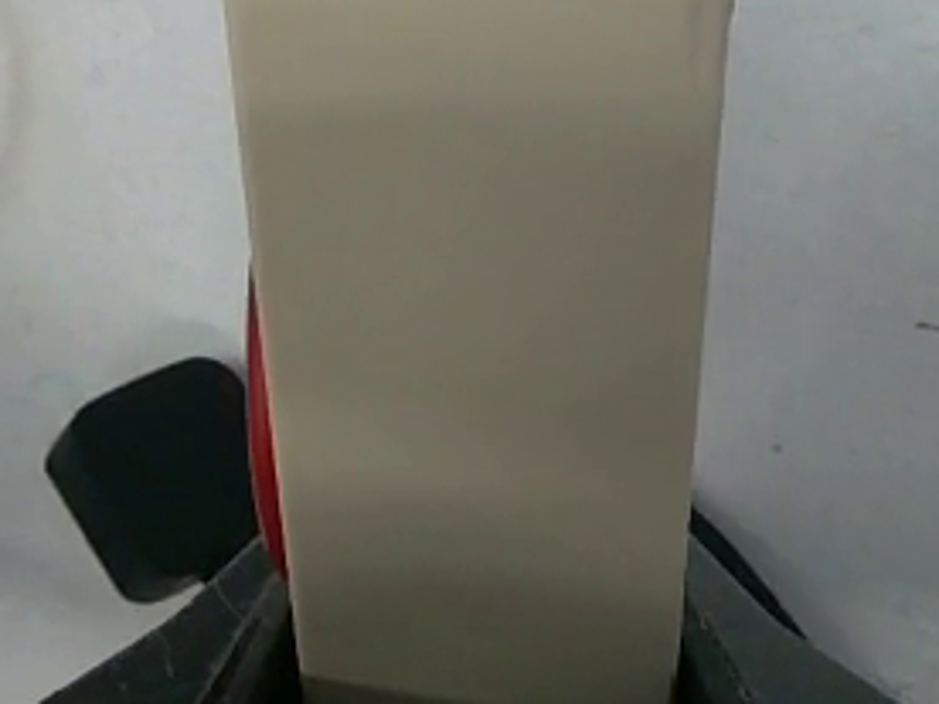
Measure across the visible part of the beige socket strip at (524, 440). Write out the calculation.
Physical size ≈ 2.6 cm
Edge pixels: (277, 440), (692, 440)
Size in pixels = 692 - 277 = 415 px
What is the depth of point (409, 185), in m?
0.077
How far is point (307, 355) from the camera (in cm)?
8.2
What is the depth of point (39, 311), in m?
0.264
